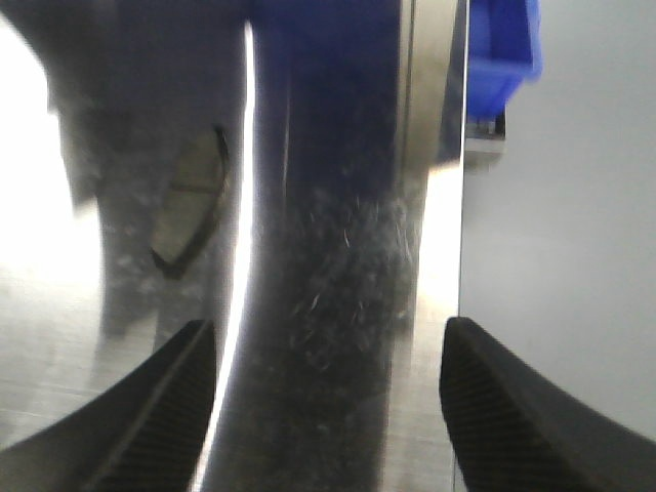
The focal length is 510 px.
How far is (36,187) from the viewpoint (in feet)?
1.200

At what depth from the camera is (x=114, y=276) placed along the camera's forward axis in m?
0.334

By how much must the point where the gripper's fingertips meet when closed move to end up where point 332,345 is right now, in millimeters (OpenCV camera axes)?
(3, 38, 177)

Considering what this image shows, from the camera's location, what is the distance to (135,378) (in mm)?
90

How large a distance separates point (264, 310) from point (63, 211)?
0.539ft

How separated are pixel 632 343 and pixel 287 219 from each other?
95.2cm

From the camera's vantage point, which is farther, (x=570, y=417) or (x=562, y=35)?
(x=562, y=35)

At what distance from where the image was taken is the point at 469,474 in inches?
4.04

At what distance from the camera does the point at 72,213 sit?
35.5 cm

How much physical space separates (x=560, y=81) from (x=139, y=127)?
1.097 metres

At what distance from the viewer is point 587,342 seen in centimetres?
100.8

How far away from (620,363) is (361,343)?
2.983ft

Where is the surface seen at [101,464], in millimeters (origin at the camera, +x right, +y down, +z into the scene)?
(-28, 30, 64)

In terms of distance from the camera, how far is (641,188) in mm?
1151

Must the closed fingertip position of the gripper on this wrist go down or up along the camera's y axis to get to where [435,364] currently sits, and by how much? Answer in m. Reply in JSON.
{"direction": "down", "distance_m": 0.046}

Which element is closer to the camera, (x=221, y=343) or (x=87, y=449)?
(x=87, y=449)

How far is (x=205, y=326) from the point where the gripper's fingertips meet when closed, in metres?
0.029

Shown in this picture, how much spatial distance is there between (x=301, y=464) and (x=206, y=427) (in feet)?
0.614

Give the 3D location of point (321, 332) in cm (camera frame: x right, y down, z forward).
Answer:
(-0.4, 6.1, 30.1)

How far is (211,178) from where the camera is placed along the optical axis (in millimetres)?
343

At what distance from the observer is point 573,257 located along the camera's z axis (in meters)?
1.060

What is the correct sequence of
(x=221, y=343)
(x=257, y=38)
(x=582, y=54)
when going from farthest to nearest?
(x=582, y=54)
(x=257, y=38)
(x=221, y=343)

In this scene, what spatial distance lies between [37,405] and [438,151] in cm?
29.5

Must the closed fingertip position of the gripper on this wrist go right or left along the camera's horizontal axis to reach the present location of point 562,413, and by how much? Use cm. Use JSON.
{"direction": "right", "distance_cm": 3.6}

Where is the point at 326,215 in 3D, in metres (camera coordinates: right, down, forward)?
(-0.001, -0.009, 0.328)

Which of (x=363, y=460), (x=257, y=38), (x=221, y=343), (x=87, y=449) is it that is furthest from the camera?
(x=257, y=38)
